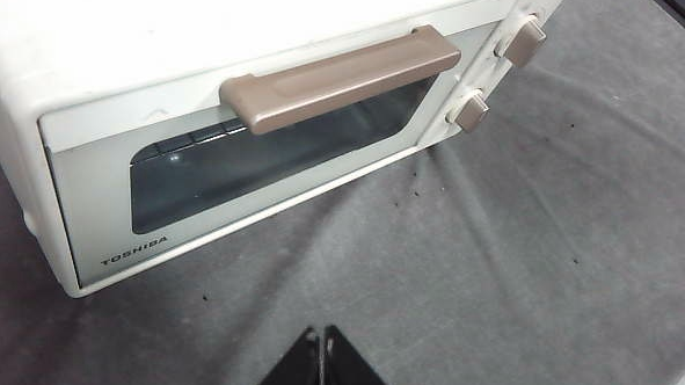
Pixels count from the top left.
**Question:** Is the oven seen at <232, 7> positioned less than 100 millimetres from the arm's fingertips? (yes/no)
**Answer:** No

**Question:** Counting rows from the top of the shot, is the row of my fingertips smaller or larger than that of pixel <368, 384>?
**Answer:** Smaller

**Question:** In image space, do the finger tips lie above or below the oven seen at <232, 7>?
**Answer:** Below

